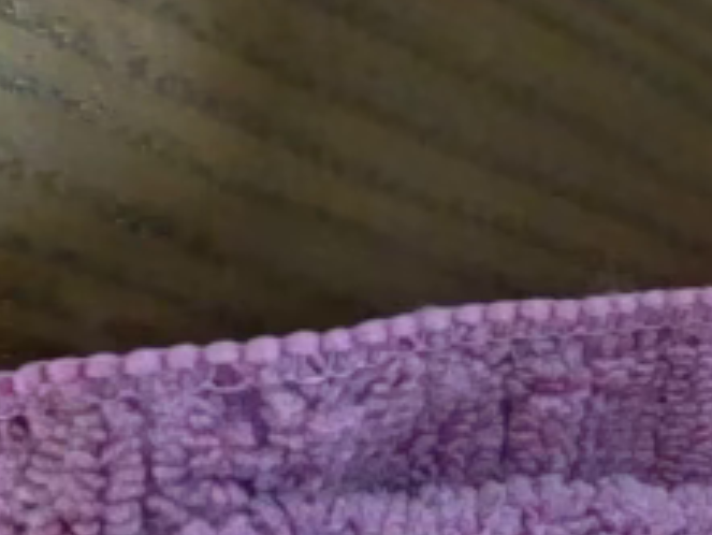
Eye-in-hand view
> Please tell me the depth of point 294,185 as seen from the camera. Measure in cm.
8.0 centimeters
> Depth to point 597,430, please. Measure in cm.
8.8 centimeters
> please estimate depth for point 320,278
Measure in cm.
8.2 centimeters
